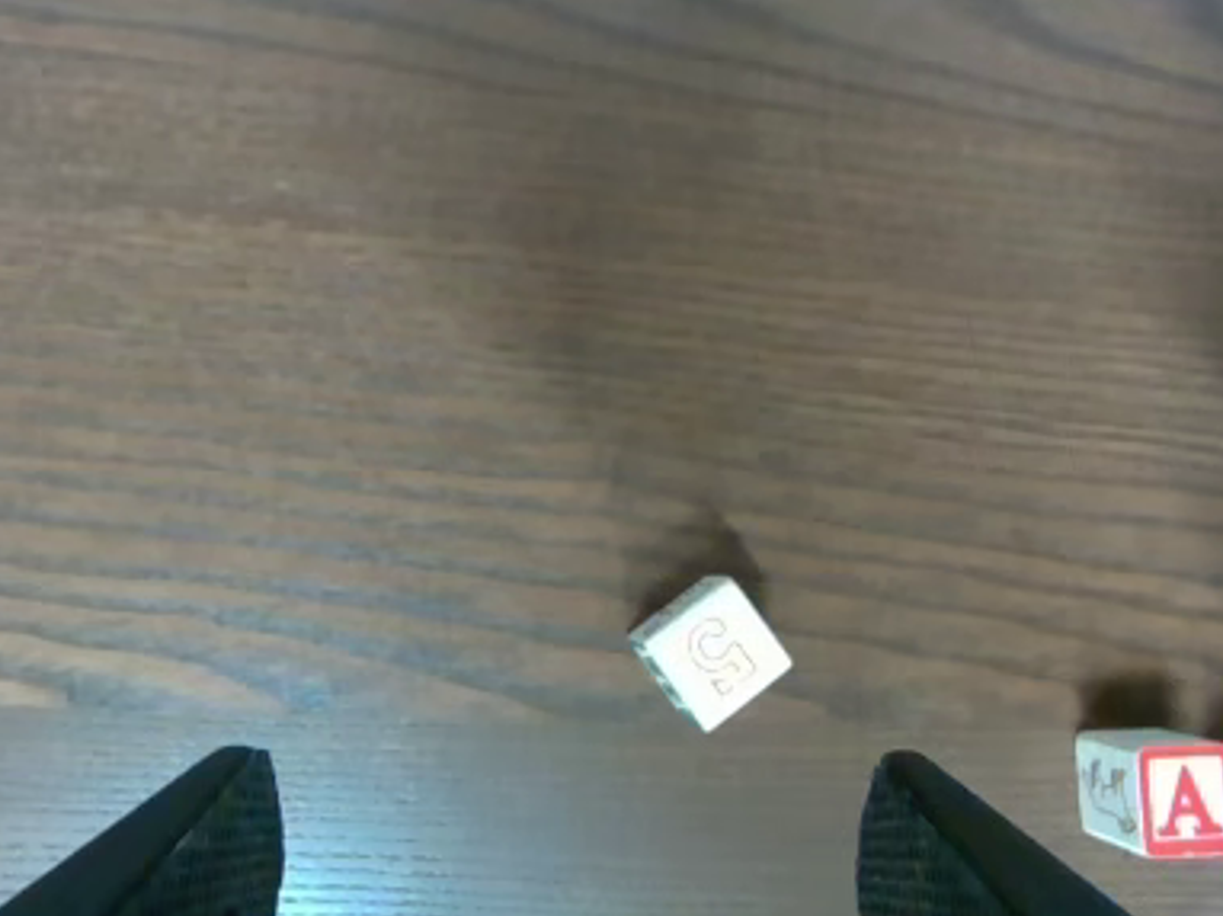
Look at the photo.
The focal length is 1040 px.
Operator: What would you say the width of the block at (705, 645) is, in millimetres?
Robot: 32 millimetres or so.
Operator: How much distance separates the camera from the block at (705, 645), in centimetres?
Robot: It's roughly 28.0 centimetres from the lens.
